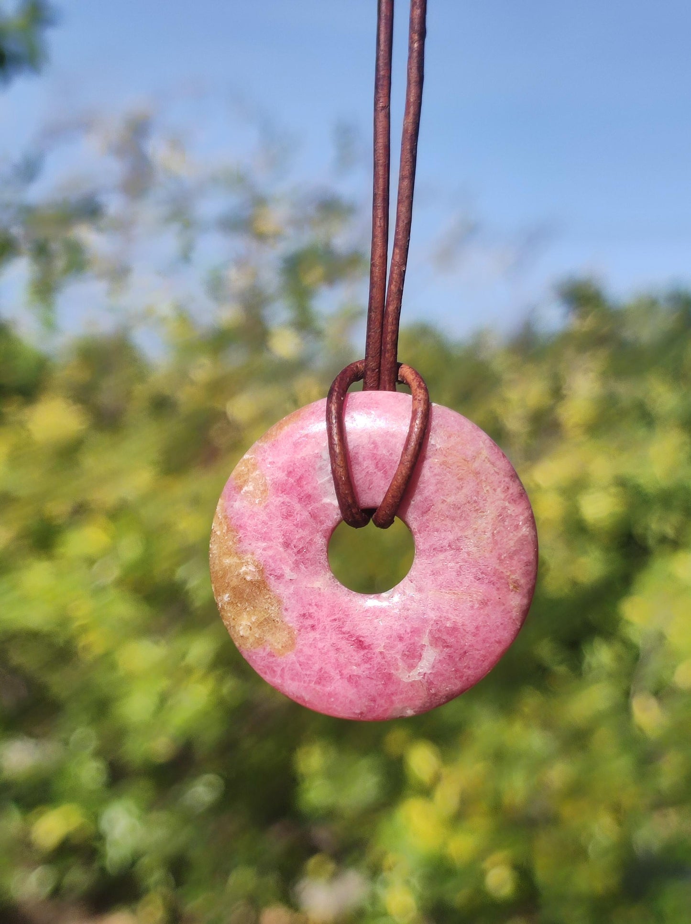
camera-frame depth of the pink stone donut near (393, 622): 0.13 metres
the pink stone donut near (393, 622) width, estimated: 0.04 metres
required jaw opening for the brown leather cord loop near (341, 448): 0.01 metres
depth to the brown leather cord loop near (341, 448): 0.13 metres
